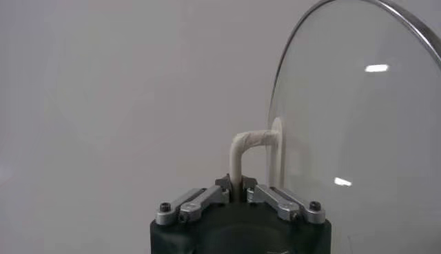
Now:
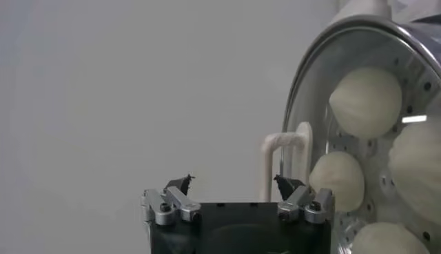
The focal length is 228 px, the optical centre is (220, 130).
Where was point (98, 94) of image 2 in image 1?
out of view
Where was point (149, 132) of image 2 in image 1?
out of view
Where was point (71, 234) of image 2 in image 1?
[157, 68]
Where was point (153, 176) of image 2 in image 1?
[225, 10]
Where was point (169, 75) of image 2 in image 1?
out of view
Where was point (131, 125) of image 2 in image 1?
out of view
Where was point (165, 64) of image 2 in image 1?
out of view
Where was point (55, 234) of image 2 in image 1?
[145, 68]
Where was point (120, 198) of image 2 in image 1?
[195, 34]
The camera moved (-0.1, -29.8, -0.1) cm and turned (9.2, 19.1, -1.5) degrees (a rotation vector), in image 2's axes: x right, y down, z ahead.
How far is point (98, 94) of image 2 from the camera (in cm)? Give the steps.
Same point in image 1: out of view, so can't triangulate
Depth ≈ 54.6 cm
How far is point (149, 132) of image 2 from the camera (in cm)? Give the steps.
Same point in image 1: out of view, so can't triangulate
Depth ≈ 54.8 cm
